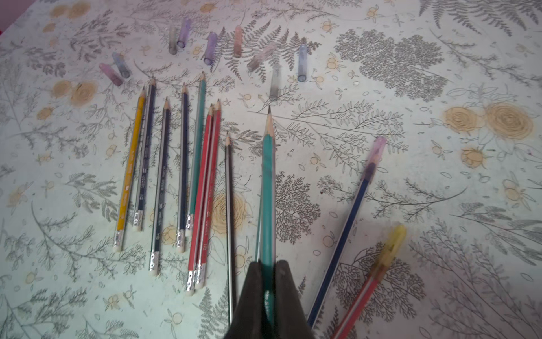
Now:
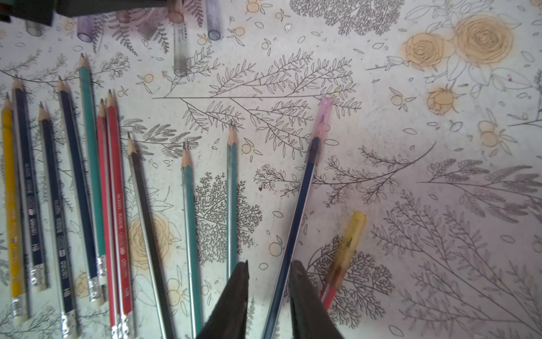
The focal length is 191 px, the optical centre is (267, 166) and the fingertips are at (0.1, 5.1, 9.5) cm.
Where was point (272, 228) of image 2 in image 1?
[327, 224]
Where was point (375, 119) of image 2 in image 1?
[418, 161]
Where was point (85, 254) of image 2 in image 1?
[176, 211]
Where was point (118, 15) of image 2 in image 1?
[233, 52]
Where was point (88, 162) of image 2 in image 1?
[193, 145]
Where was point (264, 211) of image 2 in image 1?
[322, 210]
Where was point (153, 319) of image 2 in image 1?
[220, 274]
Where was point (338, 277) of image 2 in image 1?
[380, 273]
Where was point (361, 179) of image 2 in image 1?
[404, 202]
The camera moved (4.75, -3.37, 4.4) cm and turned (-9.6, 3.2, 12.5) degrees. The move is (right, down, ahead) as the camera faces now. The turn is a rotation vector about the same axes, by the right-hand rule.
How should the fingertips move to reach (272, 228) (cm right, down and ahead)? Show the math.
Same point in image 1: (327, 224)
Lens distortion: small
Without the rotation = (327, 224) rotated by (9.6, -3.2, -12.5) degrees = (321, 178)
Parallax in y = 178 - 228 = -50 px
Pixels from centre = 178 - 166 = 12 px
Depth = (focal length · move down - pixels from centre · move ahead) / parallax = (191 · (-3.37) - 12 · 4.4) / (-50) = (-643.67 - 52.8) / (-50) = -696.47 / (-50) = 13.9 cm
Right of the camera ≈ 0.3 cm
Down from the camera ≈ 4.2 cm
From the fingertips = (right, down, depth) - fingertips = (0.3, 4.2, 13.9) - (0.1, 5.1, 9.5) = (0.2, -0.9, 4.4) cm
Between the fingers? no
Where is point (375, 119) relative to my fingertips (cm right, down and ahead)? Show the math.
Same point in image 1: (418, 161)
Lens distortion: small
Without the rotation = (418, 161) rotated by (9.6, -3.2, -12.5) degrees = (398, 98)
Parallax in x = 398 - 375 = 23 px
Pixels from centre = 398 - 267 = 131 px
Depth = (focal length · move right - pixels from centre · move ahead) / parallax = (191 · 4.75 - 131 · 4.4) / 23 = (907.25 - 576.4) / 23 = 330.85 / 23 = 14.4 cm
Right of the camera ≈ 8.2 cm
Down from the camera ≈ -3.3 cm
From the fingertips = (right, down, depth) - fingertips = (8.2, -3.3, 14.4) - (0.1, 5.1, 9.5) = (8.1, -8.4, 4.9) cm
Between the fingers? no
